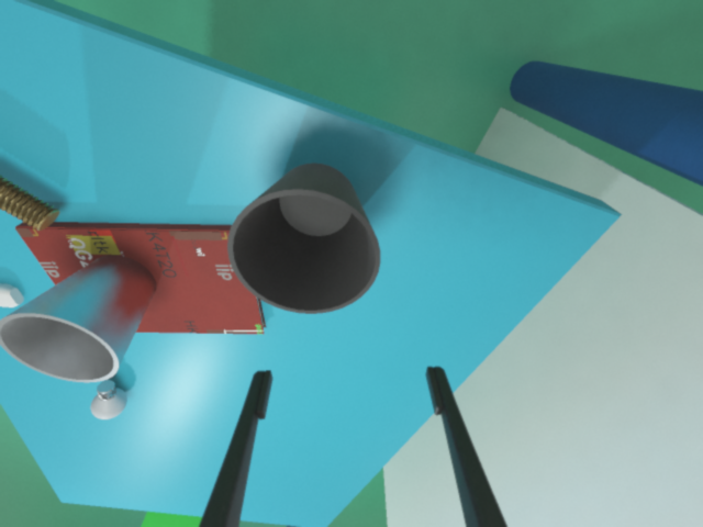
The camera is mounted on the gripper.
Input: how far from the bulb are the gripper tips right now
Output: 38.5 cm
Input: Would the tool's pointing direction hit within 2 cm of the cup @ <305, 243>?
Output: No
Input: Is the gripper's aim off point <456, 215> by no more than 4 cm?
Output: No
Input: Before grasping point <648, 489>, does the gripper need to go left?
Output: No
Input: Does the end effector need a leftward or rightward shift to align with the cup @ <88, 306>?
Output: Left
